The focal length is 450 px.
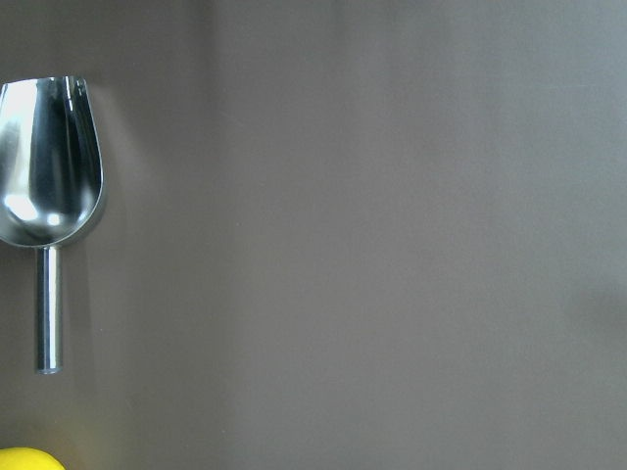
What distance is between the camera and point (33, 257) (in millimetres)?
387

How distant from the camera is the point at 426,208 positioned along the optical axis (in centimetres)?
37.7

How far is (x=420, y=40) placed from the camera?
373mm

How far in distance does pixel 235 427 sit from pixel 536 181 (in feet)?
1.07

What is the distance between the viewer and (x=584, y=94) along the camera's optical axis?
14.57 inches

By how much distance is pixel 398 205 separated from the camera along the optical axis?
1.240 feet

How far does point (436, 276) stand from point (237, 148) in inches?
7.81

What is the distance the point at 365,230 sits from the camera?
0.38 metres

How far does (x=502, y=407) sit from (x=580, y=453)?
0.08 m

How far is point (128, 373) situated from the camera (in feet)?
1.27

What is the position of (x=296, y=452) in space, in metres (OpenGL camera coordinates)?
(-0.016, -0.188, -0.387)

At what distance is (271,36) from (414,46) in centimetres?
11.8

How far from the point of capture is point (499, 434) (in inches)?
15.05

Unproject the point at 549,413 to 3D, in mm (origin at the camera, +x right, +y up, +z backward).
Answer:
(197, -152, -381)

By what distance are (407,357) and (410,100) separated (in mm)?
215

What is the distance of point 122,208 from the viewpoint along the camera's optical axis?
384 mm

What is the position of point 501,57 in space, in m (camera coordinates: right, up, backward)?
(0.153, 0.145, -0.371)

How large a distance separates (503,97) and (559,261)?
0.473 ft
